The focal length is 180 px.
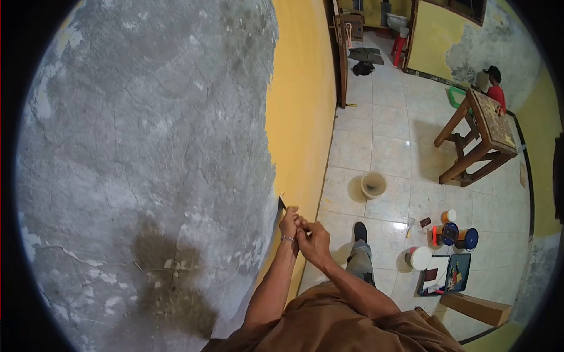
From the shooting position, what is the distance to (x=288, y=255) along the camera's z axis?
17.48 inches

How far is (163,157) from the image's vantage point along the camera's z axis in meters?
0.17

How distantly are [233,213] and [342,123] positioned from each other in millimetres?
1678

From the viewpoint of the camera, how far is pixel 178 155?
191 mm

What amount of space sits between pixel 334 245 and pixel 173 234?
53.66 inches

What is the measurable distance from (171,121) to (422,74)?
9.609 ft

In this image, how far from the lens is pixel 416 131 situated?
1.55 meters

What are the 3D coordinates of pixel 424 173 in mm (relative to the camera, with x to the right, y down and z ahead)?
(1270, -33, 1389)

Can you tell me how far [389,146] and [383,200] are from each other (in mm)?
553

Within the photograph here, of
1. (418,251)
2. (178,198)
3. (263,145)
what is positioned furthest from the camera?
(418,251)

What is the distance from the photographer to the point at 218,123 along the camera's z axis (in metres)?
0.26

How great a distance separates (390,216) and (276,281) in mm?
1299

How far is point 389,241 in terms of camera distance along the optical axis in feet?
4.18

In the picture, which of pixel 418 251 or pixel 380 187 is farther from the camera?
pixel 380 187

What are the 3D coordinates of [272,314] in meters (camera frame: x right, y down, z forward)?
(-0.046, 0.324, 0.336)

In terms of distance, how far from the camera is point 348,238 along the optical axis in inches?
53.50

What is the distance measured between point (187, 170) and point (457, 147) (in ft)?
6.59

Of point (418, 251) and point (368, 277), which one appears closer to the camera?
point (368, 277)

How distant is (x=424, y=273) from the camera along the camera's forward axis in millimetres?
1031

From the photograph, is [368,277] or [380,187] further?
[380,187]

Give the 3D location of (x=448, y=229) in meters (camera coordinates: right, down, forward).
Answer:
(1.211, 0.402, 0.963)

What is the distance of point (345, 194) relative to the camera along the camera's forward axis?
4.899ft

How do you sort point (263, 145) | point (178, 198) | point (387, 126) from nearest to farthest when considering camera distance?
1. point (178, 198)
2. point (263, 145)
3. point (387, 126)
